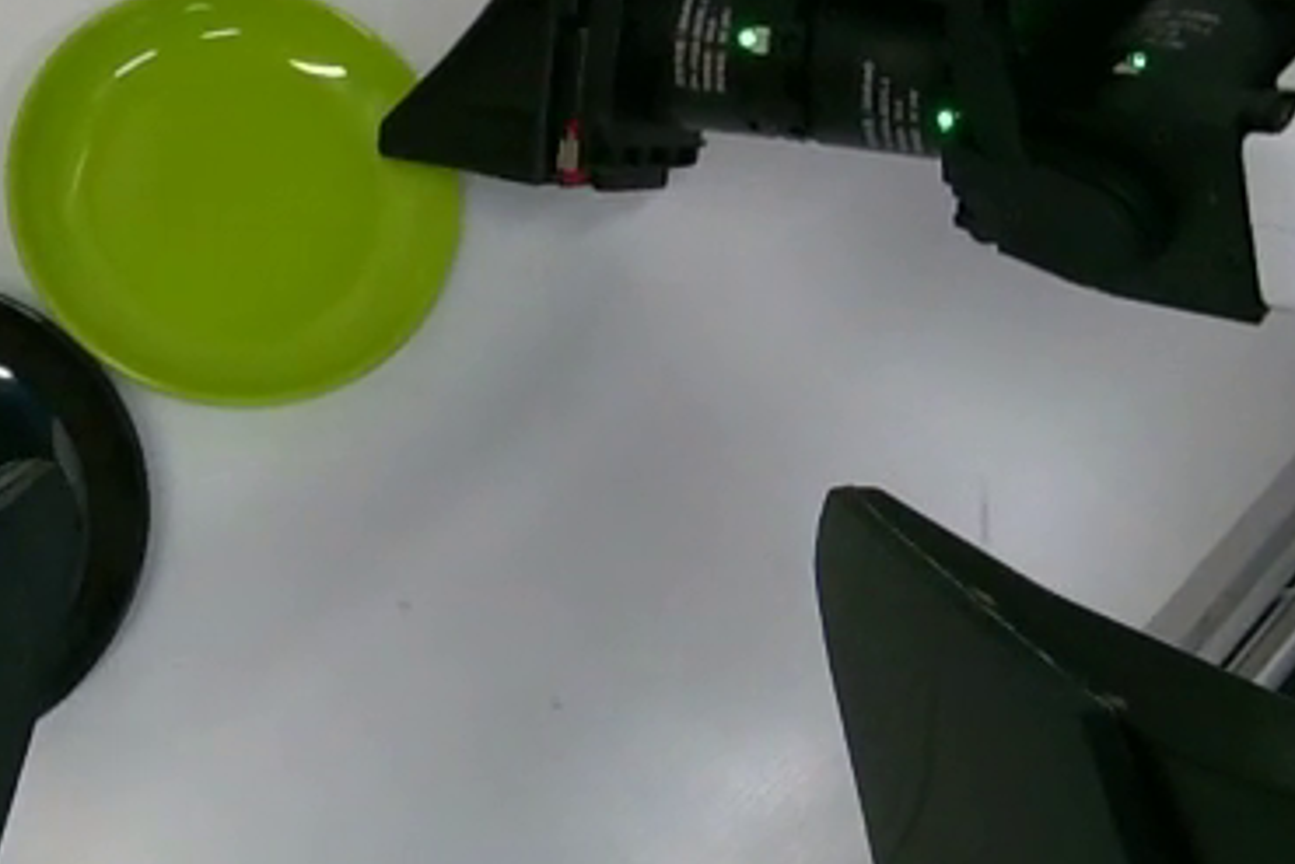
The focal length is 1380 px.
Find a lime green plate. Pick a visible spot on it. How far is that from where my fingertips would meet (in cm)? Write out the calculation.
Where the fingertips would meet: pixel (437, 502), depth ≈ 14.9 cm
Lime green plate: pixel (218, 229), depth ≈ 47.1 cm
Ahead = object depth − fingertip depth = 47.1 − 14.9 = 32.2 cm
Right of the fingertips ≈ -8.8 cm
Down from the fingertips ≈ -5.7 cm
Straight-line distance = √(ahead² + right² + down²) = √(32.2² + (-8.8)² + (-5.7)²) = 33.9 cm
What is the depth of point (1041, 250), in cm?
33.9
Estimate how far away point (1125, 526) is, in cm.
54.8
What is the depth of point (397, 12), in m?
0.512
